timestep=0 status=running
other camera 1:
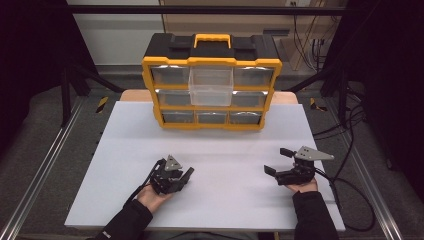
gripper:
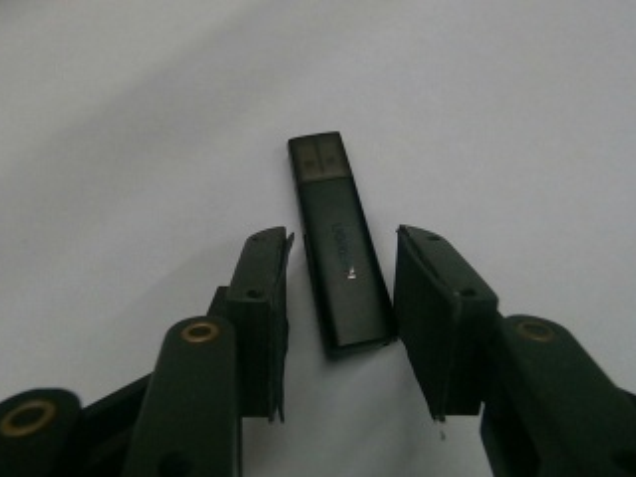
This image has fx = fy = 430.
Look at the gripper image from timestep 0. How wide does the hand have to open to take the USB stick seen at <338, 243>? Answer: roughly 17 millimetres
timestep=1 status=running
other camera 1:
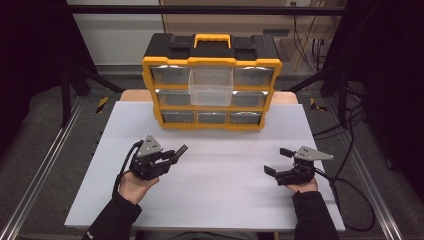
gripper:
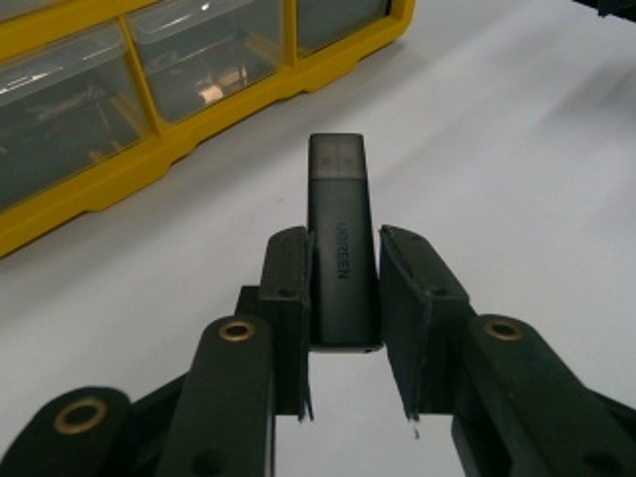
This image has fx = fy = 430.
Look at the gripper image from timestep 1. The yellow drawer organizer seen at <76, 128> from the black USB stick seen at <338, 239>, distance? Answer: roughly 220 millimetres
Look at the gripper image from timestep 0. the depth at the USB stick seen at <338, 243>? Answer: roughly 112 millimetres
